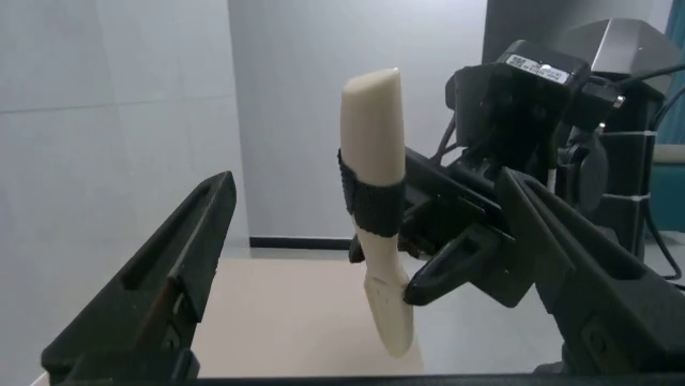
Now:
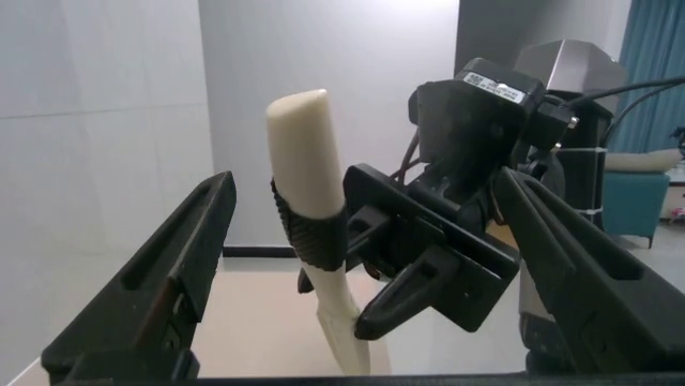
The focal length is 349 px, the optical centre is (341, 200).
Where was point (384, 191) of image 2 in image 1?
[426, 173]
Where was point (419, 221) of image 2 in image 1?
[460, 198]
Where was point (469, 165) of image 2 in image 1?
[509, 145]
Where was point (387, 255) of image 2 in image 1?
[428, 233]
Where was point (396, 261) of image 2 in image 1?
[436, 238]
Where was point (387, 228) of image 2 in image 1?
[428, 208]
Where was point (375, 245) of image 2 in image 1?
[417, 222]
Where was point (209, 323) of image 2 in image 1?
[240, 307]
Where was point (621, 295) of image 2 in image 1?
on the gripper
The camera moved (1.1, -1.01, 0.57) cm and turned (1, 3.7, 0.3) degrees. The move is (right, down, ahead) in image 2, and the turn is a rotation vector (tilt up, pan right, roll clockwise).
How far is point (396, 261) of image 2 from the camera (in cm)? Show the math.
In image 1: (436, 238)
Lens distortion: small
Without the rotation = (436, 238) rotated by (-1, -3.7, -0.3) degrees = (413, 243)
Shift in y = 243 - 261 = -18 px
Pixels from centre = 243 - 200 = 43 px
Depth = (focal length * move down - pixels from centre * move ahead) / shift = (349 * (-1.01) - 43 * 0.57) / (-18) = (-352.49 - 24.51) / (-18) = -377 / (-18) = 20.9 cm
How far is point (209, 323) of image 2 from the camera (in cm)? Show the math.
In image 1: (240, 307)
Lens distortion: small
Without the rotation = (240, 307) rotated by (-1, -3.7, -0.3) degrees = (215, 317)
Shift in x = 215 - 209 = 6 px, too small to triangulate
Depth ≈ 65.9 cm
